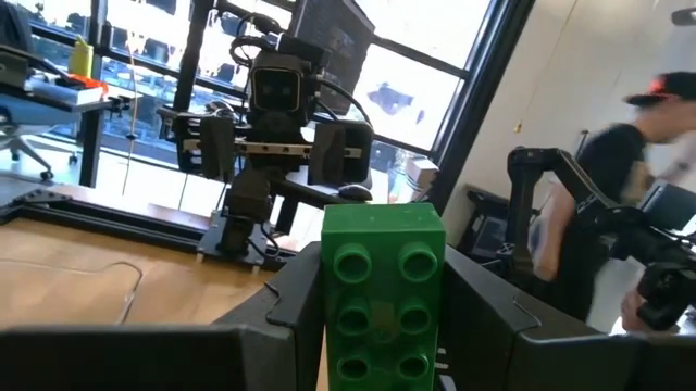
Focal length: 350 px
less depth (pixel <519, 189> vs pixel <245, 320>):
pixel <245, 320>
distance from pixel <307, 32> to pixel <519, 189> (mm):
642
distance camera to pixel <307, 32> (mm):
899
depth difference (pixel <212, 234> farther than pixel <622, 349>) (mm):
680
